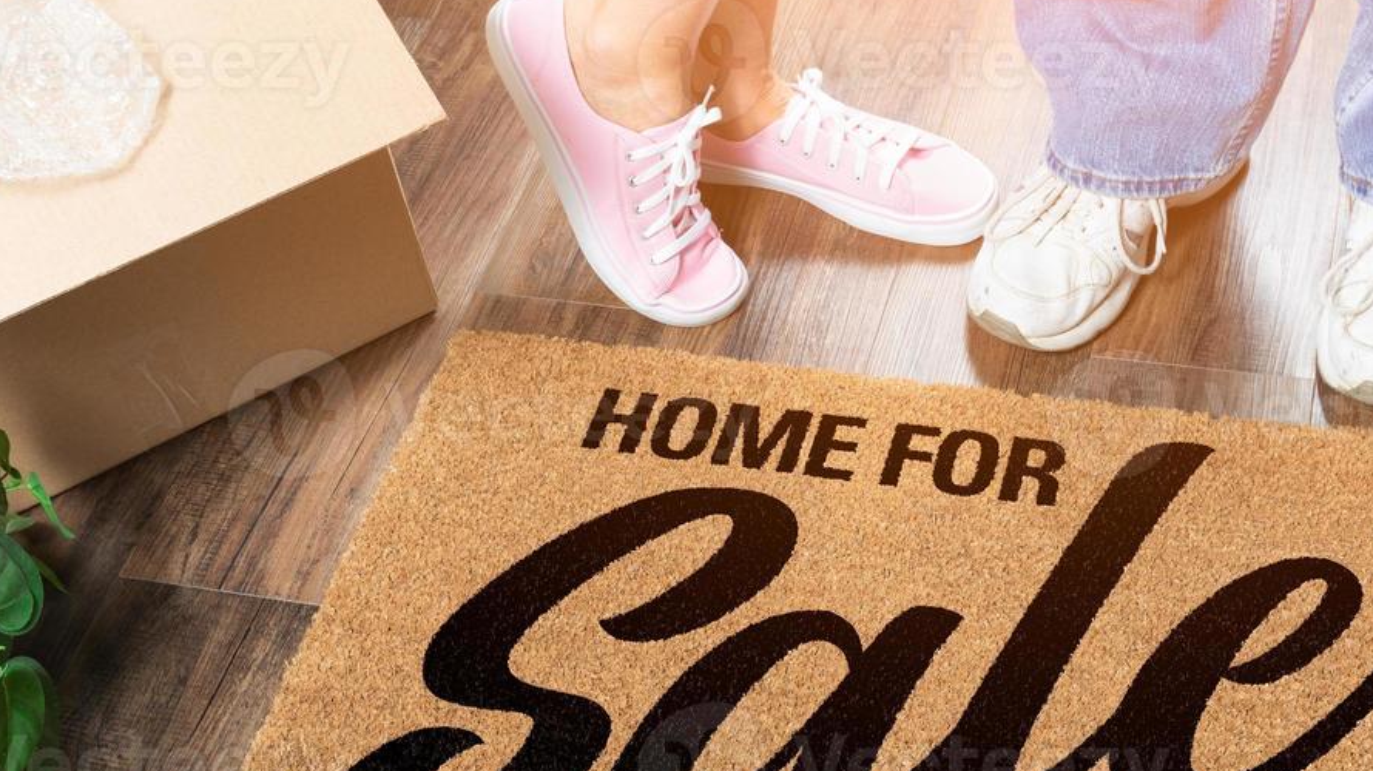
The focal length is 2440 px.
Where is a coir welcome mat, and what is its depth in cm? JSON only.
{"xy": [947, 710], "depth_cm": 133.1}
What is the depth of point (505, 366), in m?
1.521
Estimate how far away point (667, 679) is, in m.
1.355
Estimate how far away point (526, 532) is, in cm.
142.8
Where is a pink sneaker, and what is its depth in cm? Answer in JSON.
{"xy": [619, 175], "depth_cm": 153.2}
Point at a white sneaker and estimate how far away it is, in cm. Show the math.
Position in the image: (1063, 262)
Edge pixels: (971, 315), (1222, 185)
Apparent size = √((1222 − 971)² + (315 − 185)²) = 283 px
Actual size ≈ 17.4 cm
Depth = focal length × actual size / apparent size = 2440 × 17.4 / 283 = 150.0 cm
